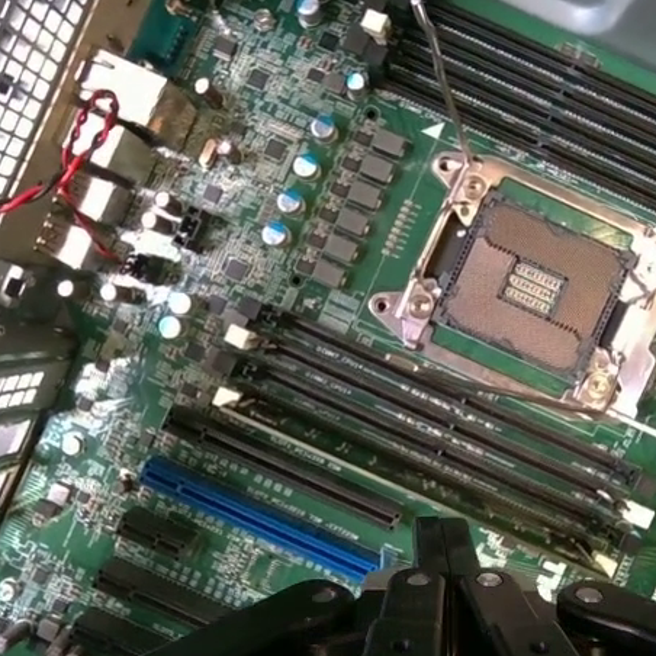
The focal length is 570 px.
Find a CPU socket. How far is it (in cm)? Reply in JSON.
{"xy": [571, 302], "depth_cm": 20.7}
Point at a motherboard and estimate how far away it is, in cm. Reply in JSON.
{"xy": [359, 327], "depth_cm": 20.9}
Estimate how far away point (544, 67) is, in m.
0.205
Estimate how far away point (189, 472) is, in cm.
20.6
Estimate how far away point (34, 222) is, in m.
0.187
